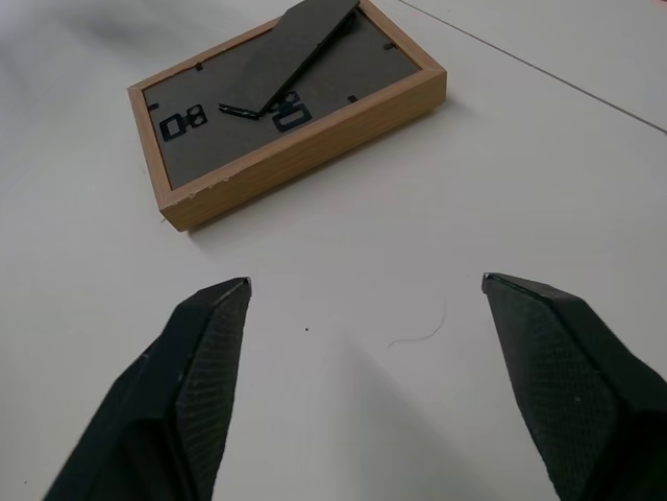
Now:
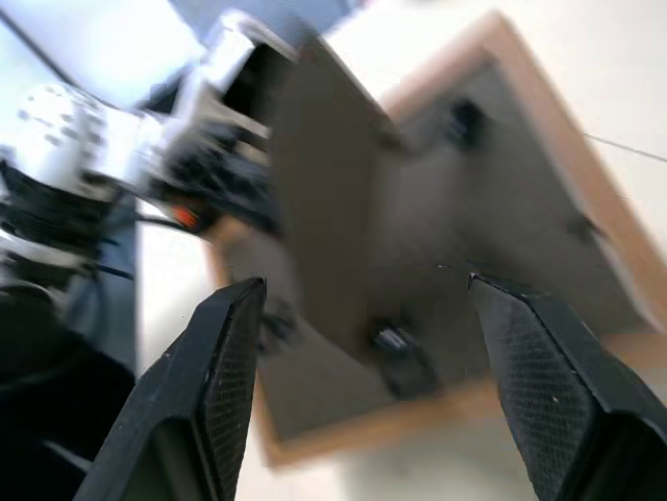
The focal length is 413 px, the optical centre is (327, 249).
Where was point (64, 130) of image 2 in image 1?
out of view
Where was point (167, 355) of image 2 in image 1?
on the gripper
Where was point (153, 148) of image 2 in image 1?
out of view
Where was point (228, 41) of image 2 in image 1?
out of view
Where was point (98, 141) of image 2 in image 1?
out of view
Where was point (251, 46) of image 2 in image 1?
out of view
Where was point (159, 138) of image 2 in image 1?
out of view
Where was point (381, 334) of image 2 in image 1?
moved
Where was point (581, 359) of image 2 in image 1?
on the gripper
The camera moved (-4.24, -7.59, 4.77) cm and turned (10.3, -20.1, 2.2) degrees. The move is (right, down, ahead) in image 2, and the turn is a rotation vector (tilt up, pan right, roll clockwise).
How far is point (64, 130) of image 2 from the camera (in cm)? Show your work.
Match in image 1: out of view, so can't triangulate
Depth by eye ≈ 25.3 cm
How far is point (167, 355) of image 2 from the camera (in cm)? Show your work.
Match in image 1: it moves with the camera, so can't triangulate
Depth by eye ≈ 6.8 cm
